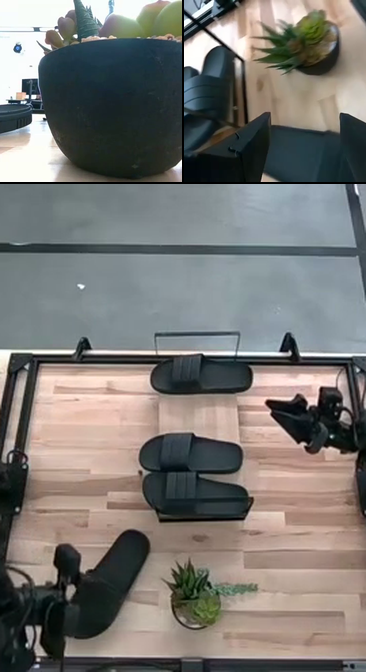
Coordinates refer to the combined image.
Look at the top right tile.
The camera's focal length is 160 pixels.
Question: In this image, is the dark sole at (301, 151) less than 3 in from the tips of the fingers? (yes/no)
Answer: no

